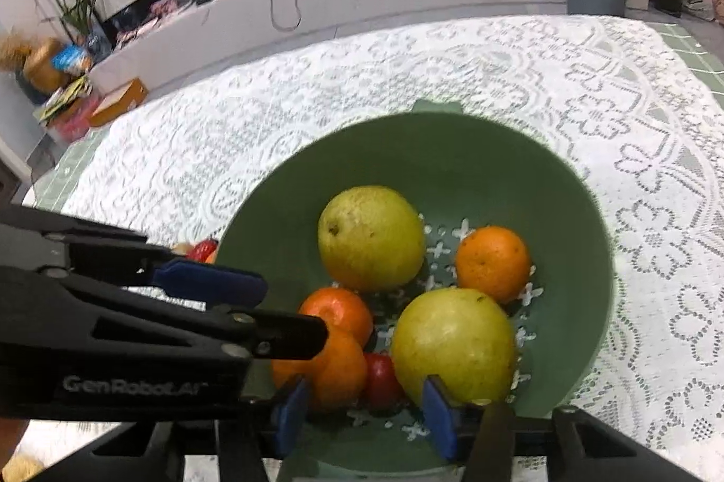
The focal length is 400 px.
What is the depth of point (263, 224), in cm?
22.7
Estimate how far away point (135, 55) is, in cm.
148.6
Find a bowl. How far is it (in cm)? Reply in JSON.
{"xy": [465, 170], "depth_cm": 23.2}
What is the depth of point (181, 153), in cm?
42.9
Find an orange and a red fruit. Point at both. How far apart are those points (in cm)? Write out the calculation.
Orange: pixel (491, 261), depth ≈ 20.8 cm
Red fruit: pixel (382, 392), depth ≈ 20.2 cm
Difference across the image ≈ 9.1 cm
Depth difference = 20.8 - 20.2 = 0.6 cm
Total distance = sqrt(difference across the image^2 + depth difference^2) = sqrt(9.1^2 + 0.6^2) = 9.1 cm
